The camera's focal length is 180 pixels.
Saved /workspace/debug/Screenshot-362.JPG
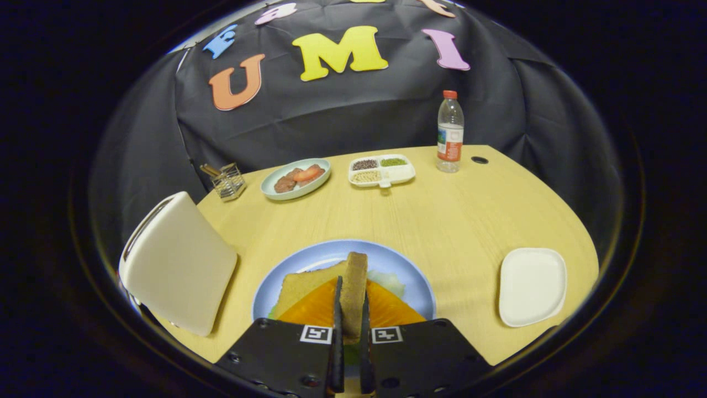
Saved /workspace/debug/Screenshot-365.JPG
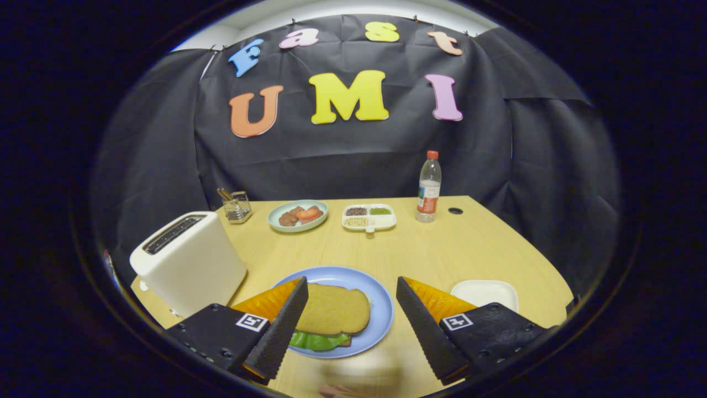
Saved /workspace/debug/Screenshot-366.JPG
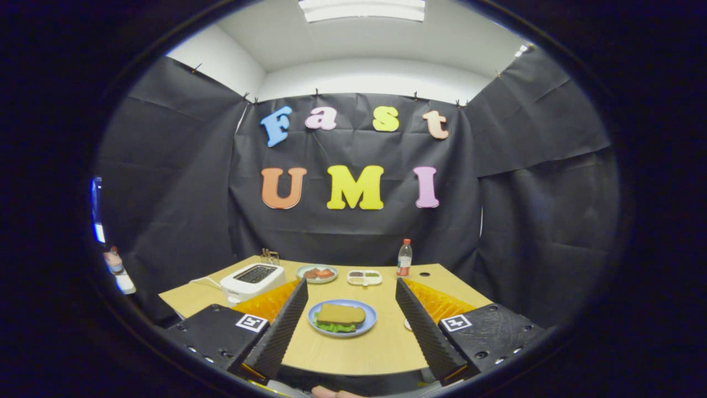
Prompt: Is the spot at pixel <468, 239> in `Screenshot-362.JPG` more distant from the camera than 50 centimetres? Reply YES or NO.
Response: NO

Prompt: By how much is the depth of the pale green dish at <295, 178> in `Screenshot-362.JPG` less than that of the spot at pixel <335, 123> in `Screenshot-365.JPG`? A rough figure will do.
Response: 27 centimetres

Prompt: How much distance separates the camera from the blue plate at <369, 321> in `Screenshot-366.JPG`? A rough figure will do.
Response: 40 centimetres

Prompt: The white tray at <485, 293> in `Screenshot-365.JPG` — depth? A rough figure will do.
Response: 21 centimetres

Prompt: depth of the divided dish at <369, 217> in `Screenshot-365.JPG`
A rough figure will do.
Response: 53 centimetres

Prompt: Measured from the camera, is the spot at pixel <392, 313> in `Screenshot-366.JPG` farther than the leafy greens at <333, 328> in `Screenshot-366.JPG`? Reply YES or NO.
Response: YES

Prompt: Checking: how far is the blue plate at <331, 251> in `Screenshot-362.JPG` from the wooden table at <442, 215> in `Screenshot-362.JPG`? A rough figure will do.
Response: 19 centimetres

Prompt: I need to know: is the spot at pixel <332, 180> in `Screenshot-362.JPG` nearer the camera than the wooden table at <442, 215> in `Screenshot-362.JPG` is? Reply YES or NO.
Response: NO

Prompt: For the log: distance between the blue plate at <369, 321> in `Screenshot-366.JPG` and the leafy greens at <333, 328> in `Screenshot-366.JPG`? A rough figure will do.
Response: 11 centimetres

